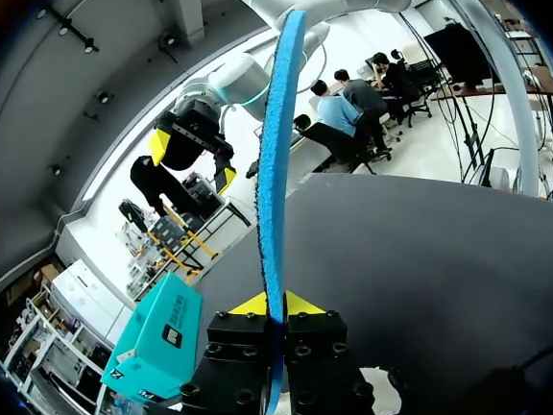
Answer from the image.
- Which is closer to the camera if you compare the insole near (276, 163) and pixel (124, 187)?
- The insole near (276, 163).
- At what distance from the camera does pixel (247, 139) appear?
- 2.980 m.
- Estimate the camera's range to pixel (371, 286).
- 0.266 m.
- Is the separation between pixel (217, 346) and the camera under 0.034 m? Write 1 for yes and 0 for no.
- 0
